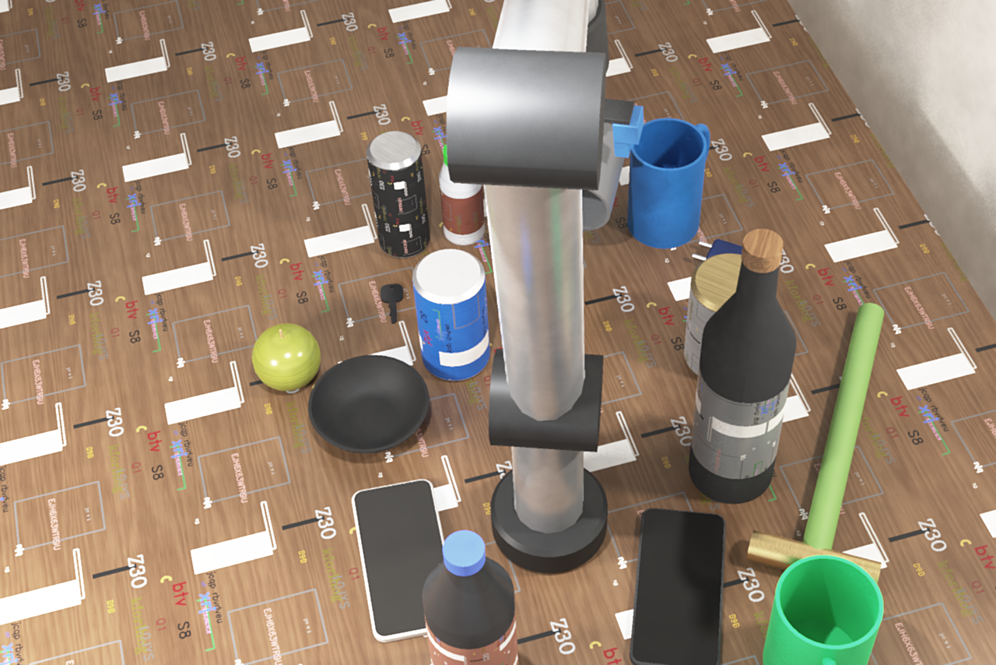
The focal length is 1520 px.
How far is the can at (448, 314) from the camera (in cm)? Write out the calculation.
Real size ≈ 6.3 cm
Endpoints: (417, 317), (486, 312)
Size in the image = √((486 − 417)² + (317 − 312)²) = 69 px
Depth = focal length × real size ÷ size in the image = 1520 × 6.3 ÷ 69 = 138.8 cm
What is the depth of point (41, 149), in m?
1.681
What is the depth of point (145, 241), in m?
1.587
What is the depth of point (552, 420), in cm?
116.9
